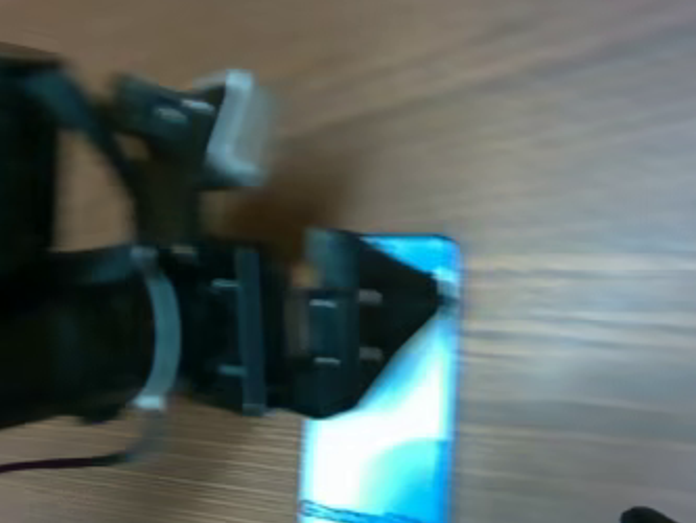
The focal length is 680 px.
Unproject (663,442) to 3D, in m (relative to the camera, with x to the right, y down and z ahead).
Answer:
(0.138, 0.080, 0.307)

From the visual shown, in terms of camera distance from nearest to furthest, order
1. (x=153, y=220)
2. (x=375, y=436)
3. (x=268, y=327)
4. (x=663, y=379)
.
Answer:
(x=268, y=327)
(x=153, y=220)
(x=663, y=379)
(x=375, y=436)

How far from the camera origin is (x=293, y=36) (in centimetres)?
40.4

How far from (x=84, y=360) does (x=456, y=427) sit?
19.3 centimetres

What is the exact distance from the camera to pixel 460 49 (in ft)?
1.206

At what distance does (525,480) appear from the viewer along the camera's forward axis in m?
0.322

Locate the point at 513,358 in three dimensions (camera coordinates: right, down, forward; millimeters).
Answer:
(79, 47, 333)

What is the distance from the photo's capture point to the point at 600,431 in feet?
1.034

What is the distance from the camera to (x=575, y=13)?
35.0 cm

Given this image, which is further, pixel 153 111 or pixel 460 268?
pixel 460 268

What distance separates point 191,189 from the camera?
0.854 feet

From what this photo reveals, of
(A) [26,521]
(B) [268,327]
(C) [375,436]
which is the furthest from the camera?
(A) [26,521]

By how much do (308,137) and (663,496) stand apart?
0.251 meters

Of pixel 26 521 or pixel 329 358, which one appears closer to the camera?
pixel 329 358

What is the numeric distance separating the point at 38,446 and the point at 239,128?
282 millimetres

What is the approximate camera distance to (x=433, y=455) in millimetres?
330

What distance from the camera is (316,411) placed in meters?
0.251

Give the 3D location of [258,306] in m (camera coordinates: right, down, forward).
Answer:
(-0.033, 0.016, 0.241)

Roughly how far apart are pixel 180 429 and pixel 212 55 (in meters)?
0.230

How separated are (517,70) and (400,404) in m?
0.179

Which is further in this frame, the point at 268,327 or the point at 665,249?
the point at 665,249

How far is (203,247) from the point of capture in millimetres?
254

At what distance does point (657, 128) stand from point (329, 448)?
0.220m
